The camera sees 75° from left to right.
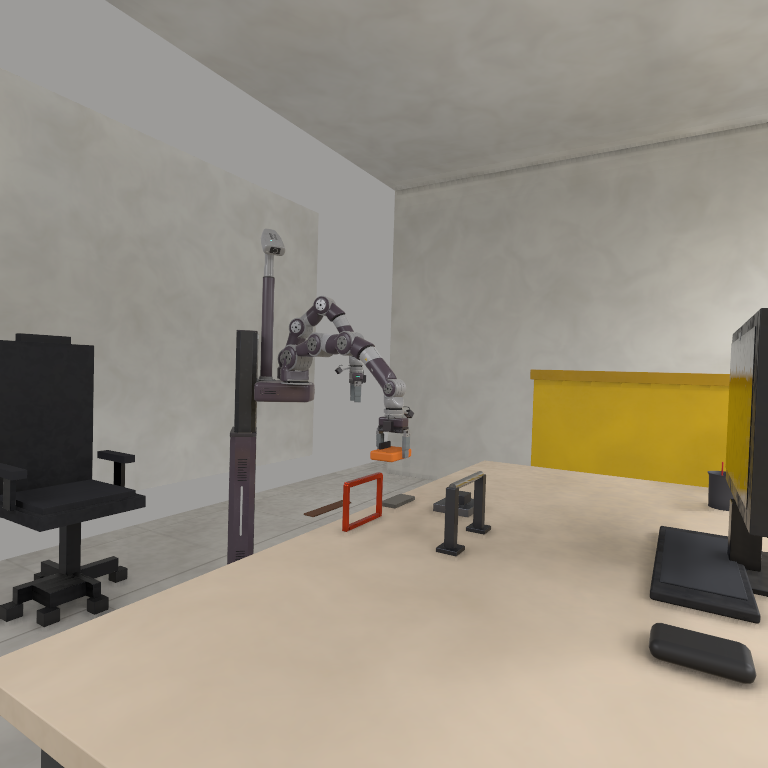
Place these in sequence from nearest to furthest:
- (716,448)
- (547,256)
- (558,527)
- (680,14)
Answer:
1. (558,527)
2. (716,448)
3. (680,14)
4. (547,256)

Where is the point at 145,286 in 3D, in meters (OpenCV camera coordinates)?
(-2.223, -0.909, 4.661)

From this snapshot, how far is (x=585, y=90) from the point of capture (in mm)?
3608

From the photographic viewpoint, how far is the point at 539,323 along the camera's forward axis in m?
4.900

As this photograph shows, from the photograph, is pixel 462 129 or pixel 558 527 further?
pixel 462 129

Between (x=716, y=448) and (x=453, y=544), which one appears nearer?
(x=453, y=544)

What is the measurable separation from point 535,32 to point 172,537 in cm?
397.8

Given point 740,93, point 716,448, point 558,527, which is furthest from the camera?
point 740,93

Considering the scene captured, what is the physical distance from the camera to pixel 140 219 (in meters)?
4.593

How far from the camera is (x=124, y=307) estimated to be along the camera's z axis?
4495 millimetres

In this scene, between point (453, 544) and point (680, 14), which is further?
point (680, 14)

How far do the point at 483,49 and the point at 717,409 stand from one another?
2.577 meters

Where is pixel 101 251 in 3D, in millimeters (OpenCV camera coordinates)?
(-2429, -1139, 4299)

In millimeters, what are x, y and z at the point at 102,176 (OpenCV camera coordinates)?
(-2411, -1777, 4282)

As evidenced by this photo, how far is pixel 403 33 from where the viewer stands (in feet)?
10.030

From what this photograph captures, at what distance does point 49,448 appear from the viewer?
8.649 feet

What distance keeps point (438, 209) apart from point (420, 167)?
21.15 inches

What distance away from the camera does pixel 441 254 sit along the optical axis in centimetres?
543.1

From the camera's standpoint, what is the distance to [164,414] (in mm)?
4884

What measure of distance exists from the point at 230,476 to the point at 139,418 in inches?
119.13

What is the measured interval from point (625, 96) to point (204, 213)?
155.87 inches

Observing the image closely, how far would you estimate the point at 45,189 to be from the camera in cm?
390.8

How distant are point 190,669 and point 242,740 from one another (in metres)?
0.178
